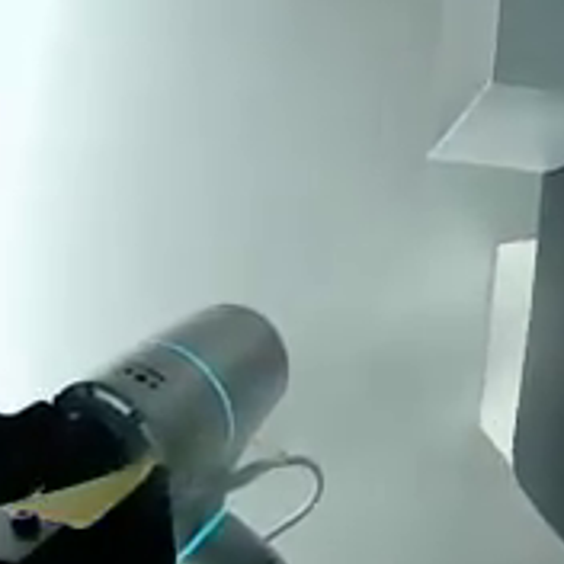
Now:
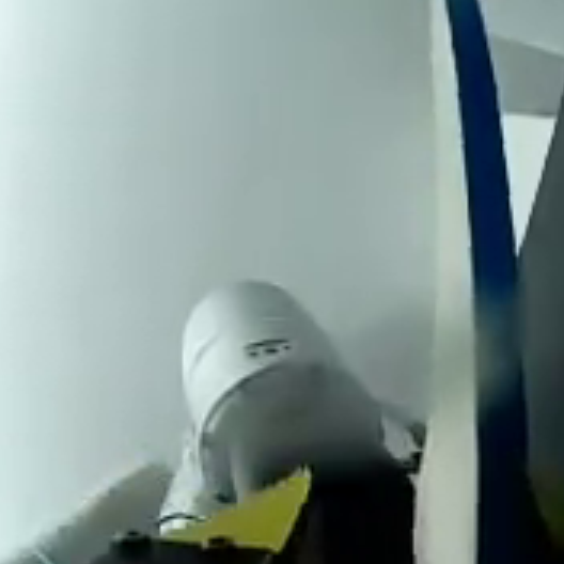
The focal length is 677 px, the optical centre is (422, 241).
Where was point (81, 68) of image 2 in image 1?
[97, 245]
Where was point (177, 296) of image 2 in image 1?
hidden
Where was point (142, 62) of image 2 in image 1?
[154, 235]
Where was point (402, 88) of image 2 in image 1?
[399, 232]
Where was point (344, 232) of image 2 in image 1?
[364, 374]
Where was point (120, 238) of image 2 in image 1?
hidden
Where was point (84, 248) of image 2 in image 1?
hidden
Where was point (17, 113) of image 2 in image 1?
[40, 291]
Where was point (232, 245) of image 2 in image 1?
hidden
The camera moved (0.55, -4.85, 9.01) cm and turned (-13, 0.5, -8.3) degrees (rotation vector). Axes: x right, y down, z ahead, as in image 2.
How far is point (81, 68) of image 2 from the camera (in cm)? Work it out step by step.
Same point in image 1: (97, 245)
Lens distortion: too large to triangulate
Estimated depth ≈ 139.7 cm
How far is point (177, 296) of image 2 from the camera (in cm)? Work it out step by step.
Same point in image 1: hidden, so can't triangulate
Estimated depth ≈ 151.8 cm
